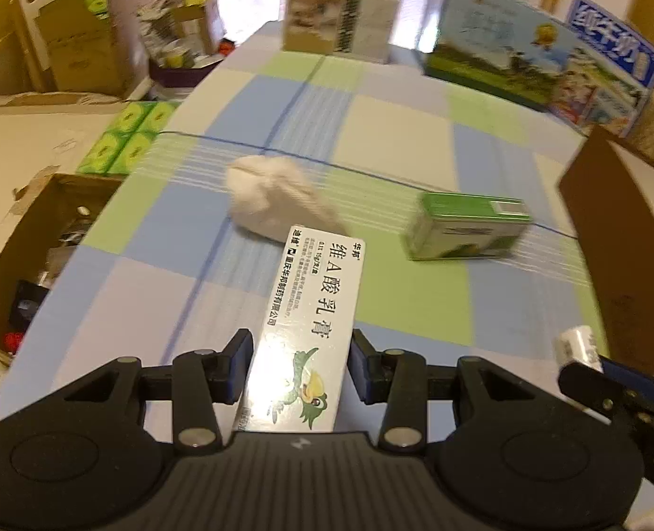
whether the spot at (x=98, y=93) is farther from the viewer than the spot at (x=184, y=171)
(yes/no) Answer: Yes.
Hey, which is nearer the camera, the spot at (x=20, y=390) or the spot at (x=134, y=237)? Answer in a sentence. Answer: The closer one is the spot at (x=20, y=390).
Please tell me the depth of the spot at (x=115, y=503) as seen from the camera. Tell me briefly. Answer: Around 0.039 m.
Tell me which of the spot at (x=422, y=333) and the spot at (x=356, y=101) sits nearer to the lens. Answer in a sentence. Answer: The spot at (x=422, y=333) is the nearer one.
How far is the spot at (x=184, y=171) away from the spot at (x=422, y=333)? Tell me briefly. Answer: Approximately 0.265 m.
